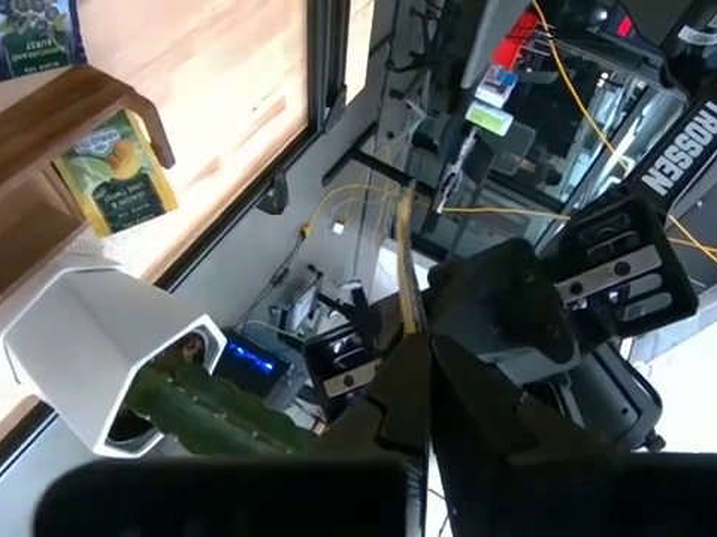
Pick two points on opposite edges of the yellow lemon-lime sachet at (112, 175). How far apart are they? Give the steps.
Physical size ~ 6.4 cm
Edges: (74, 193), (154, 156)
Size in pixels = sqrt((154 - 74)**2 + (193 - 156)**2) = 88 px
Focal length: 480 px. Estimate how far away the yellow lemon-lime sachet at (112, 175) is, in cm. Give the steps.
Distance from the camera = focal length * physical size / size in pixels = 480 * 6.4 / 88 = 34.9 cm
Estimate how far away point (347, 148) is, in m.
3.59
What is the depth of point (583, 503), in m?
0.04
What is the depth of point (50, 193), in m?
0.35
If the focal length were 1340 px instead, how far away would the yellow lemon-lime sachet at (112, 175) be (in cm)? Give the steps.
Distance from the camera = focal length * physical size / size in pixels = 1340 * 6.4 / 88 = 97.5 cm
